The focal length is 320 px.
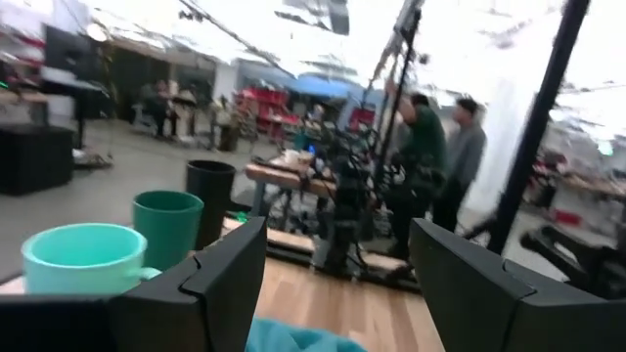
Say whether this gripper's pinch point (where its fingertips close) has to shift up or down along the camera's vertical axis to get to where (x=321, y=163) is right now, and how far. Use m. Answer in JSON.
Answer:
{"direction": "up", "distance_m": 0.111}

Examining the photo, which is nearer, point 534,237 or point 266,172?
point 534,237

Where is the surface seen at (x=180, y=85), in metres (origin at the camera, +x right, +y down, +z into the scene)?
(-2.327, -1.608, 5.447)

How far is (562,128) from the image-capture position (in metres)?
4.629

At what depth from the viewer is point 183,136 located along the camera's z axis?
5.589 metres

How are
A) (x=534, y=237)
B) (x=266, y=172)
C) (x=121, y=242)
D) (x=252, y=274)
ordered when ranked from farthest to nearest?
(x=266, y=172) → (x=534, y=237) → (x=121, y=242) → (x=252, y=274)

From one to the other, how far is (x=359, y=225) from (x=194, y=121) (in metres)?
5.518

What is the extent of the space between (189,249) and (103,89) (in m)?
4.679

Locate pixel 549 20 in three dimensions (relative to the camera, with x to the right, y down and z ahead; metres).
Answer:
(3.036, -2.057, 4.062)

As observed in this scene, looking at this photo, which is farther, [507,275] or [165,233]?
[165,233]

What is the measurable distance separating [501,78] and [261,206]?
4434 mm

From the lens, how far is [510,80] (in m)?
4.609

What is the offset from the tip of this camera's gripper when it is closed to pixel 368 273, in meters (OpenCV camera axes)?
(0.125, 0.223, 0.699)

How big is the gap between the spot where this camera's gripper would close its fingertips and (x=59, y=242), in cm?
30.1

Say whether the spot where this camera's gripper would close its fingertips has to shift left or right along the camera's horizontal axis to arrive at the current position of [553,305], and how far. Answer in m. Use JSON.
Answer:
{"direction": "right", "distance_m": 0.030}

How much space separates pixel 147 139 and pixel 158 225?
19.255ft

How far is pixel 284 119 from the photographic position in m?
5.560

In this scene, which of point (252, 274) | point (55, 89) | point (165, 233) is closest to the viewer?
point (252, 274)

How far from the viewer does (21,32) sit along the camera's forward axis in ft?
12.305

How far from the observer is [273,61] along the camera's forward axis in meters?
5.440

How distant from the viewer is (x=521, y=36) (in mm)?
4486

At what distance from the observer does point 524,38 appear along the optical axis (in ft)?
14.641

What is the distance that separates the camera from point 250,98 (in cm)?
554.4

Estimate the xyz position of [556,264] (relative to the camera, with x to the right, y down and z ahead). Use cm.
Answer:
(63.0, 22.5, 82.0)

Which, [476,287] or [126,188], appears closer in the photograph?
[476,287]

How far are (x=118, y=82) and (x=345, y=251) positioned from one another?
5607 millimetres

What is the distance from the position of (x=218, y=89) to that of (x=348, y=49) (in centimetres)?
234.2
